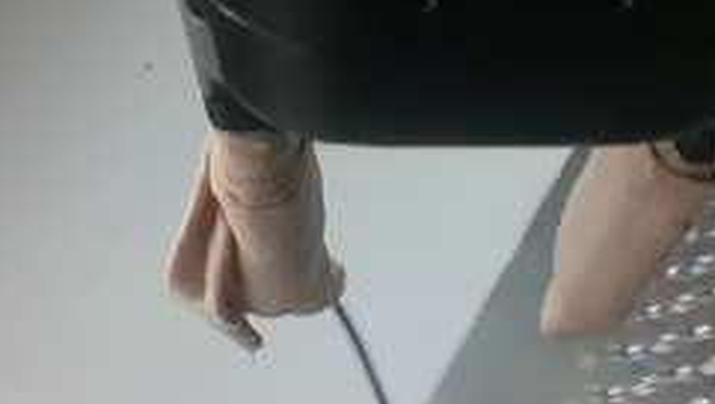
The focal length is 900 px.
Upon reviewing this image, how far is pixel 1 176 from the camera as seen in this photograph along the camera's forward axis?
1.411m

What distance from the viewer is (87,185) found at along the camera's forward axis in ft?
4.496

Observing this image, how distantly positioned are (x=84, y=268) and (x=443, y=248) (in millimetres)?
510

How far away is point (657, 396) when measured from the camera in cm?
34.4

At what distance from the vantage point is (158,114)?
4.666 feet

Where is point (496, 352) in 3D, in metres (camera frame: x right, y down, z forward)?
(0.057, 0.062, 0.367)

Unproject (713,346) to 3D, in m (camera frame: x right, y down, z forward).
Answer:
(0.141, 0.057, 0.350)

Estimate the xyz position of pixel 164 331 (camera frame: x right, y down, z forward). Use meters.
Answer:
(-0.258, 0.173, 1.215)

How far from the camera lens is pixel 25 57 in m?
1.549

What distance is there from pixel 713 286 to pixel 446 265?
2.672 feet

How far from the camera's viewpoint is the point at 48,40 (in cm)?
156.4

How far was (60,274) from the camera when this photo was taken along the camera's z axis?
129.1cm

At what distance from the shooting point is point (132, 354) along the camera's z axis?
1205mm

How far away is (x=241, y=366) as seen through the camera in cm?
117.2

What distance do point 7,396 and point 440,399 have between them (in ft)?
3.253

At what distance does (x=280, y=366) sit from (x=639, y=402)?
85.7 centimetres
